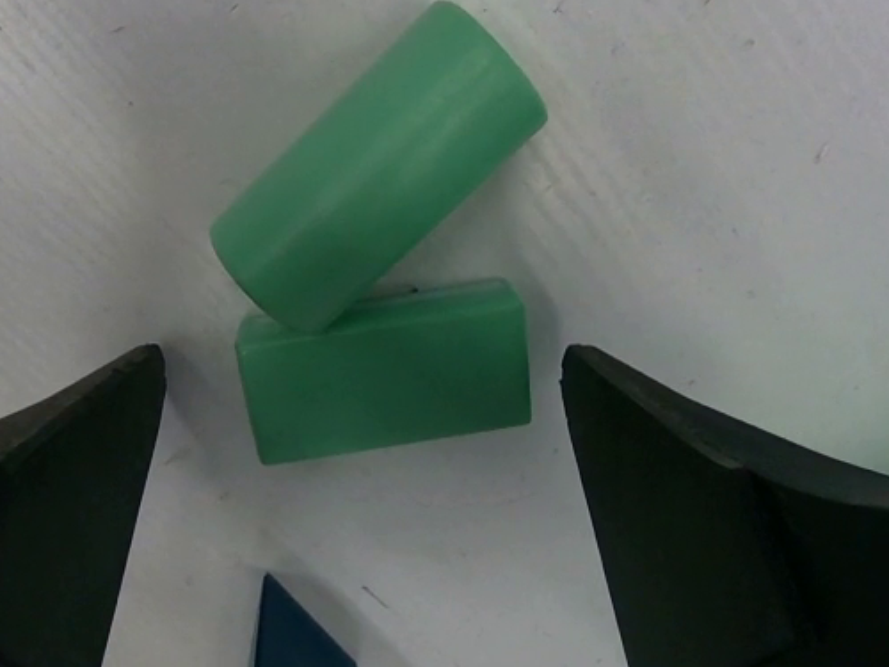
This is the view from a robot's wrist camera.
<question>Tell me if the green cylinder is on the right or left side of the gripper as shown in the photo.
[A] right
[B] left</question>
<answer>[A] right</answer>
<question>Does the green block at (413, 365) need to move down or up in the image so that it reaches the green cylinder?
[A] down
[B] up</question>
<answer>[B] up</answer>
